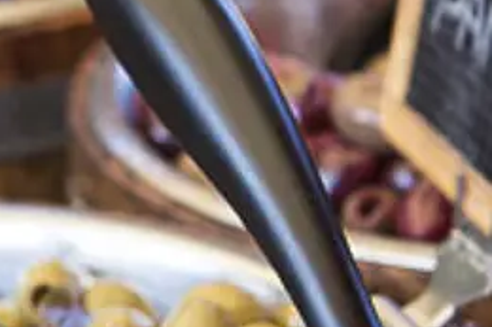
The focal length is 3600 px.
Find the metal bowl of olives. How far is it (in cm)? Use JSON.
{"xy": [320, 72], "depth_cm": 120.1}
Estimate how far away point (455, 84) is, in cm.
99.9
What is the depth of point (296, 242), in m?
0.820
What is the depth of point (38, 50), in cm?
121.6
